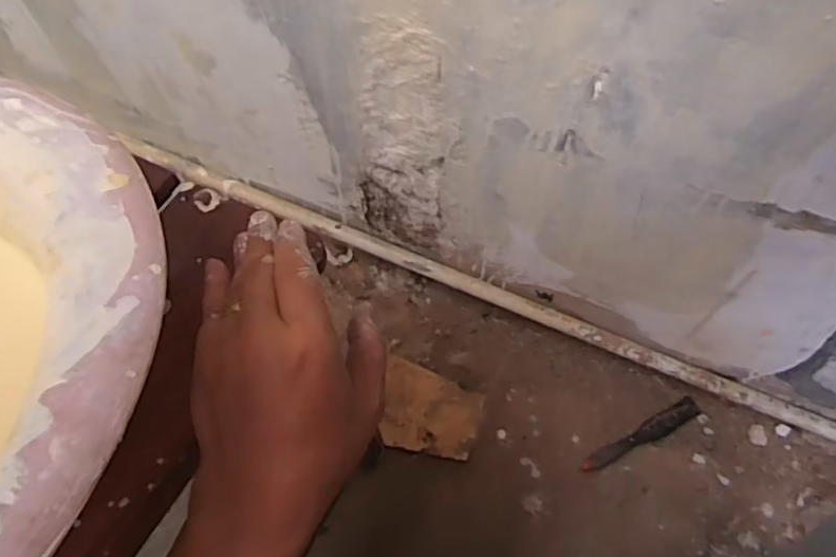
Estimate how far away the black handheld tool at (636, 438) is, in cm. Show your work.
Edge pixels: (584, 471), (696, 402)
Real size across the view ~ 16.4 cm
Size in the image = sqrt((696 - 584)**2 + (471 - 402)**2) = 132 px
Focal length ~ 610 px
Depth = focal length * real size / size in the image = 610 * 16.4 / 132 = 75.8 cm
